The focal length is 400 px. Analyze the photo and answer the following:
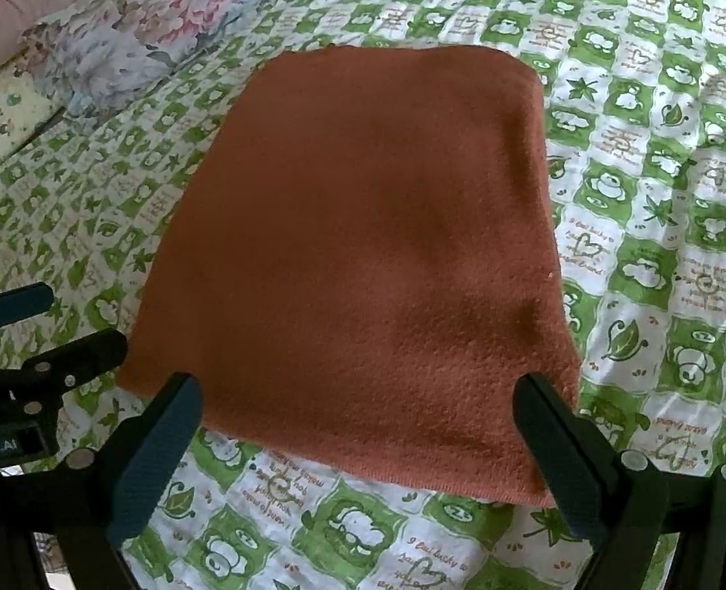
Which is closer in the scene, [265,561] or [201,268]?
[265,561]

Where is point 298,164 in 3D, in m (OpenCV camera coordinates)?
(-0.037, -0.075, 0.221)

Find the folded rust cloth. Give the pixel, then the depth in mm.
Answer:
[361, 251], 185 mm

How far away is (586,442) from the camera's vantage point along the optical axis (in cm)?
7.8

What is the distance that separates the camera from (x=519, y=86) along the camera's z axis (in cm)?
20.3

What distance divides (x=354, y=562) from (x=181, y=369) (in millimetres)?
129

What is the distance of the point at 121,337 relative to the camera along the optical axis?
158mm

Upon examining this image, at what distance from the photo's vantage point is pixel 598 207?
0.21m

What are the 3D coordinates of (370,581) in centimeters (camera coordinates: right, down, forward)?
(0.4, 13.1, 14.9)

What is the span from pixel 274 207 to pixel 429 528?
180 mm

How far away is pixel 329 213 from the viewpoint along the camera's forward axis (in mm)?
199

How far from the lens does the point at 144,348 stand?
205mm

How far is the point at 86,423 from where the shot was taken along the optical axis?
21.7cm

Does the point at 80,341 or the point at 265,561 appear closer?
the point at 80,341

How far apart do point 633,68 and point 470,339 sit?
0.887 ft

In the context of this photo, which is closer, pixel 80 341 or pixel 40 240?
pixel 80 341

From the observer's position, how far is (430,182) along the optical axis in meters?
0.19

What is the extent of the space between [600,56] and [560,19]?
2.08 inches
